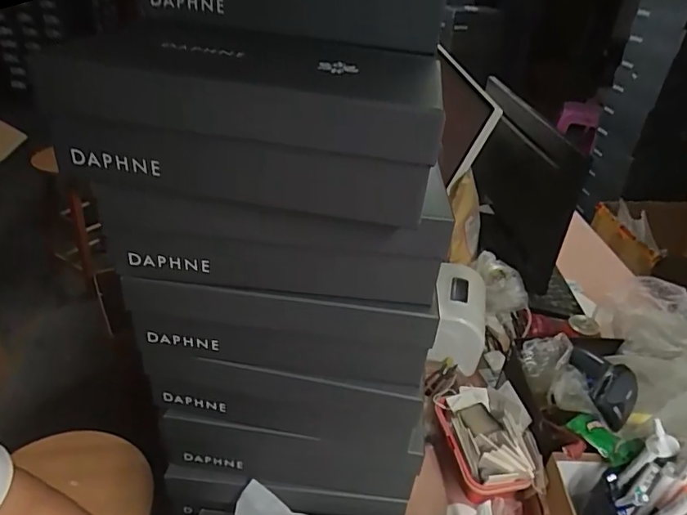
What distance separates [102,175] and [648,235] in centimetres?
189.7

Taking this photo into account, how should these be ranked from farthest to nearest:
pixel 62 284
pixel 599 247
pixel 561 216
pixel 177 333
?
1. pixel 62 284
2. pixel 599 247
3. pixel 561 216
4. pixel 177 333

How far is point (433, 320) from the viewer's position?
1.558 feet

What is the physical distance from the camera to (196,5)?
48.1 cm

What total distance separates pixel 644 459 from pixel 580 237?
3.199 feet

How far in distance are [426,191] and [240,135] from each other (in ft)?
0.47

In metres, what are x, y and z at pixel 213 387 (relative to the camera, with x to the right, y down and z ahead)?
(-0.140, 0.141, 0.552)

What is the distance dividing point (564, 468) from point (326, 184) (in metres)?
0.55

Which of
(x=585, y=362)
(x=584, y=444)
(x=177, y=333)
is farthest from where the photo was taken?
(x=585, y=362)

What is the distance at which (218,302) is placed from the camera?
47.8cm

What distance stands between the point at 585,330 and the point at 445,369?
0.27 meters

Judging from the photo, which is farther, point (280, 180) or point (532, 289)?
point (532, 289)

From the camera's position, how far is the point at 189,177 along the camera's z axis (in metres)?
0.40

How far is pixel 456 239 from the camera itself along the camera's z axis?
3.546 ft

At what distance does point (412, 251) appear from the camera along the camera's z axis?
43.9 centimetres

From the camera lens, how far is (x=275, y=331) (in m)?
0.49

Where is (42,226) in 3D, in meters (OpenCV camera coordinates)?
(-1.107, -0.116, 1.886)

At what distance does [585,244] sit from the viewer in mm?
1522

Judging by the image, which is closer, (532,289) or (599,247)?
(532,289)

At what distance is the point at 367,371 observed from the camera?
1.691 ft

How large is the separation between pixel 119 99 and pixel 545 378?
2.246 ft

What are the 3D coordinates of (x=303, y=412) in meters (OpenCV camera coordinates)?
(-0.043, 0.167, 0.553)

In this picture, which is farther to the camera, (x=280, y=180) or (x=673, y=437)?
(x=673, y=437)
